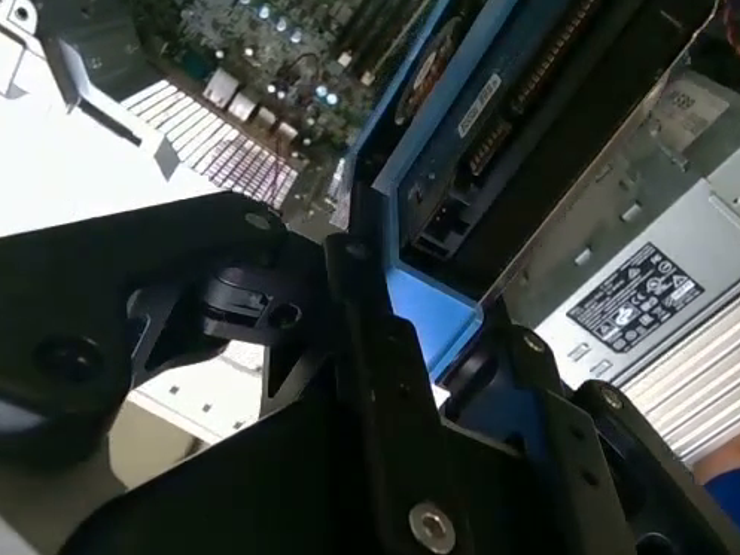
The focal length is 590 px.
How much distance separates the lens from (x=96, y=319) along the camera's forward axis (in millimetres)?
75

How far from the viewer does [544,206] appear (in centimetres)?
12.2

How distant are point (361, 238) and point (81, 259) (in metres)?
0.053

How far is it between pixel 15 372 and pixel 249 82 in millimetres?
403

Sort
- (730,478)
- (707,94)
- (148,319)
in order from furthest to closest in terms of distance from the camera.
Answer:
(730,478) → (707,94) → (148,319)

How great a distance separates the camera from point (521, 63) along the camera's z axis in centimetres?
11.8

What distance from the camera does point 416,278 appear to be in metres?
0.123

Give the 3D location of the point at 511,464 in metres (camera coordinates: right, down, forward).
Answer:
(0.021, 0.028, 0.087)

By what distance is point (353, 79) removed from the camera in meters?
0.431

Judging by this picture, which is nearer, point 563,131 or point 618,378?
point 563,131

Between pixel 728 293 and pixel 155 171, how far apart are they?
33.1 centimetres

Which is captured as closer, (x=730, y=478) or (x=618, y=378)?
(x=618, y=378)

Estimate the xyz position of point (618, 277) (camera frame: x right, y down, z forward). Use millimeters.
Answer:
(142, 0, 330)

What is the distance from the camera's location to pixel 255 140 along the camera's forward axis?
0.425m

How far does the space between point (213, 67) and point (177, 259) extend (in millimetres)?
381

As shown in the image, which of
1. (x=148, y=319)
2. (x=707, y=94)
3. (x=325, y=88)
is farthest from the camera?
(x=325, y=88)

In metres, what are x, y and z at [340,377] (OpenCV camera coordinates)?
(-0.004, 0.015, 0.087)

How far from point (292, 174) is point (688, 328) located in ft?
0.921

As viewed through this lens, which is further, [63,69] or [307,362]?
[63,69]

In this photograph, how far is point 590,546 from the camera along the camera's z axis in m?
0.070

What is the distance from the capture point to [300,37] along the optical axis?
0.412 metres

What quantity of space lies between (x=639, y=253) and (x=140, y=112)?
0.996ft

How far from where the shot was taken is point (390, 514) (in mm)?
63
